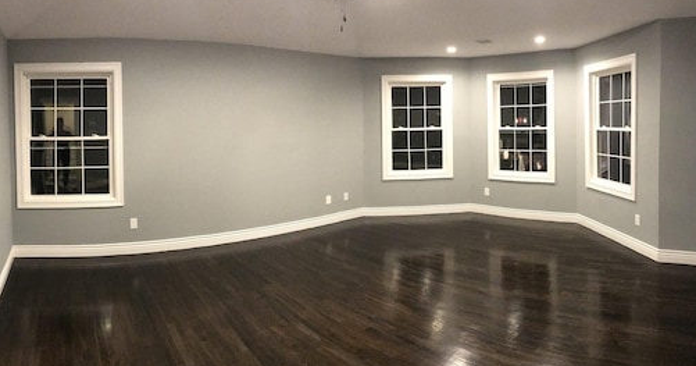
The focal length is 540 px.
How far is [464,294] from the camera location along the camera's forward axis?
14.4 feet

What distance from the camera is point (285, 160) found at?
6946 mm

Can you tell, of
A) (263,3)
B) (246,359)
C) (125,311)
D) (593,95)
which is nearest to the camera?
(246,359)

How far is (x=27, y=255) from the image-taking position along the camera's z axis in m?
5.52

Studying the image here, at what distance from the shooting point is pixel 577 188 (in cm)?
755

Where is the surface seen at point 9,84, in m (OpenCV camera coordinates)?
(-3.50, -1.02, 5.38)

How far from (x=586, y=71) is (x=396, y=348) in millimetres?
5266

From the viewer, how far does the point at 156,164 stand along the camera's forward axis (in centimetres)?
589

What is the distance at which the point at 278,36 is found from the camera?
243 inches

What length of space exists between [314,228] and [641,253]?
380 centimetres

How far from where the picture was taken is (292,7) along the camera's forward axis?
17.1ft

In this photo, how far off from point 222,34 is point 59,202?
8.33ft

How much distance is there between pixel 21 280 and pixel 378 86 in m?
5.37

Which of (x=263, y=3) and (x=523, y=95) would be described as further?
(x=523, y=95)

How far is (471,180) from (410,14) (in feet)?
11.9

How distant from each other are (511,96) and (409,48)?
6.39ft

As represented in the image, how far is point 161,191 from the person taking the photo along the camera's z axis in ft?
19.4

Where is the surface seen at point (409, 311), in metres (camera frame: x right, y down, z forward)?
(0.45, 0.95, 3.97)

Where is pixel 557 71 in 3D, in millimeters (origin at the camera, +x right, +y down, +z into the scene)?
(2898, -1538, 7619)

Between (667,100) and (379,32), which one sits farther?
(379,32)

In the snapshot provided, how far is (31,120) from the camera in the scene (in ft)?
18.4

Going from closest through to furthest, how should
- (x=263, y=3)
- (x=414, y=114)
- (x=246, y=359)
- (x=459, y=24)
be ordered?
(x=246, y=359), (x=263, y=3), (x=459, y=24), (x=414, y=114)

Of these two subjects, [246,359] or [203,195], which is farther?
[203,195]
